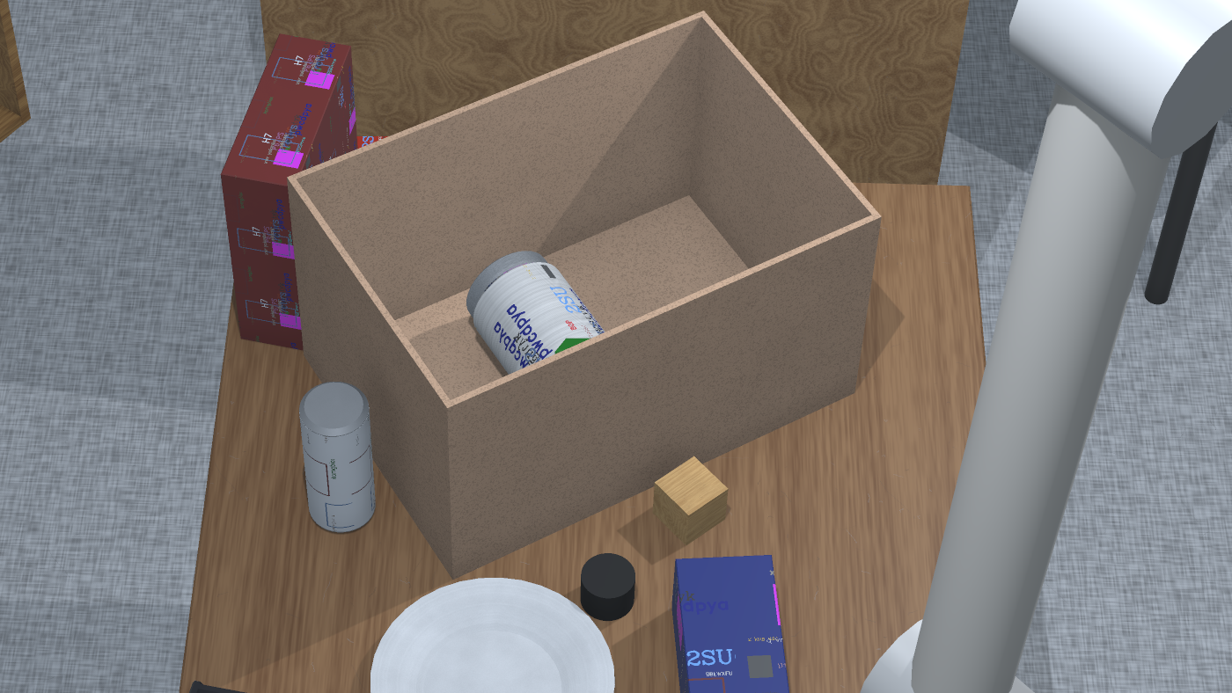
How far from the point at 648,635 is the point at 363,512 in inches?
9.69

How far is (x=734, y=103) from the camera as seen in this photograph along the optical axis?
2.27m

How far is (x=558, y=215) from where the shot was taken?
235.2 centimetres

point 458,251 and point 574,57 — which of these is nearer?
point 458,251

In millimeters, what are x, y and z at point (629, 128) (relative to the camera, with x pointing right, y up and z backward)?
(11, 183, -2319)

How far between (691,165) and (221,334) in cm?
93.3

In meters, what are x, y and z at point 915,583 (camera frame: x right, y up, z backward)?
(0.236, -0.187, -2.181)

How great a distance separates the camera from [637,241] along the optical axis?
7.862ft

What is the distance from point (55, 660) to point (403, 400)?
0.94m

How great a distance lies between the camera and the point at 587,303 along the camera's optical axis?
2.35 m

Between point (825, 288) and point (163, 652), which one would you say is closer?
point (825, 288)

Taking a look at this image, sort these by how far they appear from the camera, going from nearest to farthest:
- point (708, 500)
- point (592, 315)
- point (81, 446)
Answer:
point (708, 500), point (592, 315), point (81, 446)

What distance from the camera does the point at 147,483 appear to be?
119.32 inches

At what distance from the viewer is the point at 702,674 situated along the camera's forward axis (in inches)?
80.46

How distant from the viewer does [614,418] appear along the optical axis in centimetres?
213.0

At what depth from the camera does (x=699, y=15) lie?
2265 mm

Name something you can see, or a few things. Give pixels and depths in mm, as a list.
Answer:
- block (690, 500): 2175 mm
- cap (607, 587): 2133 mm

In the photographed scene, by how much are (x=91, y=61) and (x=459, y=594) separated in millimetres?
1500
